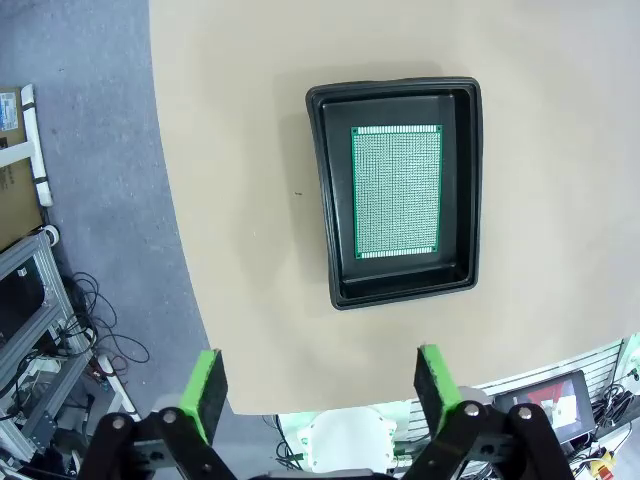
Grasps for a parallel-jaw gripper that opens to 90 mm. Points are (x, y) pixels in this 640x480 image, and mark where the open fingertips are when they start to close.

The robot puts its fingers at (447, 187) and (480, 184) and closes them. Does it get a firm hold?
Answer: Yes

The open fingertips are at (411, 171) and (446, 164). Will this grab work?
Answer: No

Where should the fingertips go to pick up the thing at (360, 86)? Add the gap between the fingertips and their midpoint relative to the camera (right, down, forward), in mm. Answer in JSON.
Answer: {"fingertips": [[299, 159], [345, 174]], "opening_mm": 40, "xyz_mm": [2, -64, 290]}

